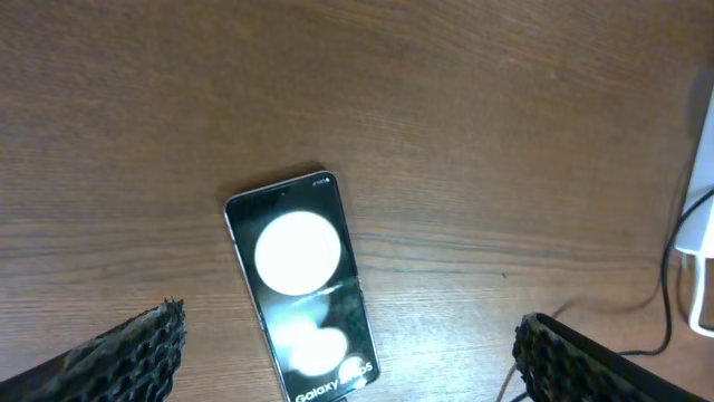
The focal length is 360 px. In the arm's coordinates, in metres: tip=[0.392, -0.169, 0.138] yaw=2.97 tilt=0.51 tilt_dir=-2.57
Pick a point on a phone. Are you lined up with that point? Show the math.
Phone: at (283, 217)
Where the gripper would land: (269, 229)
Error right in the picture ≈ 0.010 m
Error up in the picture ≈ 0.008 m
Picture right, in the arm's axes = (cos(yaw), sin(yaw)) = (cos(2.97), sin(2.97)) = (-0.985, 0.171)
Picture up, in the arm's axes = (-sin(yaw), cos(yaw)) = (-0.171, -0.985)
Move = error right × picture right + error up × picture up = 0.010 × (-0.985, 0.171) + 0.008 × (-0.171, -0.985) = (-0.011, -0.006) m
New position = tip + move = (0.392, -0.169) + (-0.011, -0.006) = (0.381, -0.175) m
Length of the move = √((-0.011)² + (-0.006)²) = 0.013 m
Lined up (within 0.02 m)? 0.013 < 0.02, so yes
